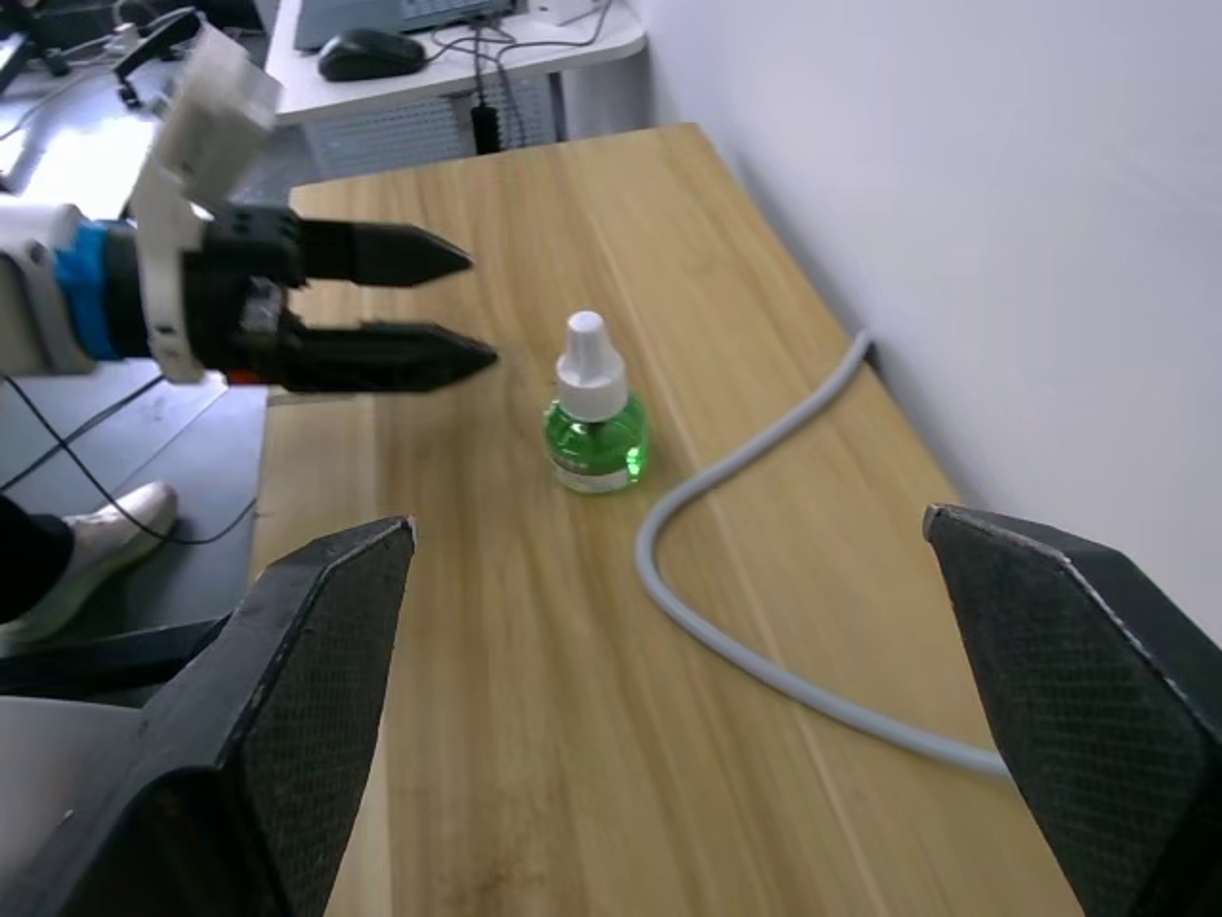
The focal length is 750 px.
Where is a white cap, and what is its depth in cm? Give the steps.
Position in the image: (592, 377)
Edge pixels: (592, 312), (592, 421)
Apparent size = 421 − 312 = 109 px
Actual size ≈ 4.3 cm
Distance from the camera = focal length × actual size ÷ apparent size = 750 × 4.3 ÷ 109 = 29.6 cm
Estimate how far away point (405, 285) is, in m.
0.344
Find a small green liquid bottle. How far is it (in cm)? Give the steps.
Position in the image: (596, 428)
Edge pixels: (554, 402), (638, 402)
Apparent size = 638 − 554 = 84 px
Actual size ≈ 3.4 cm
Distance from the camera = focal length × actual size ÷ apparent size = 750 × 3.4 ÷ 84 = 30.4 cm
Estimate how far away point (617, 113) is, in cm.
95.8
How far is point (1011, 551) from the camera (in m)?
0.085
